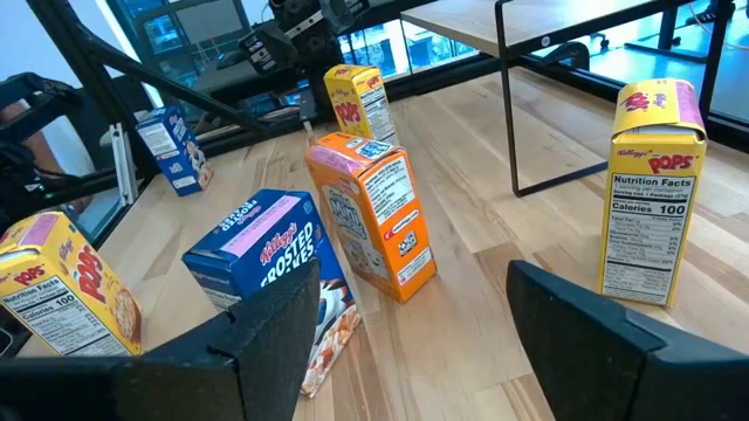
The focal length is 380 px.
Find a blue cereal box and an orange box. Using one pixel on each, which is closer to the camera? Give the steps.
Blue cereal box: at (167, 135), depth: about 54.6 cm
Orange box: at (359, 167), depth: about 24.6 cm
Depths: 24.6 < 54.6
Answer: orange box
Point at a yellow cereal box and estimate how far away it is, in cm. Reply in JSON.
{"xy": [66, 296], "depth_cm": 28.1}
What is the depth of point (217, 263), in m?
0.19
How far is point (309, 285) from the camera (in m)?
0.09
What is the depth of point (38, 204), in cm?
73.0
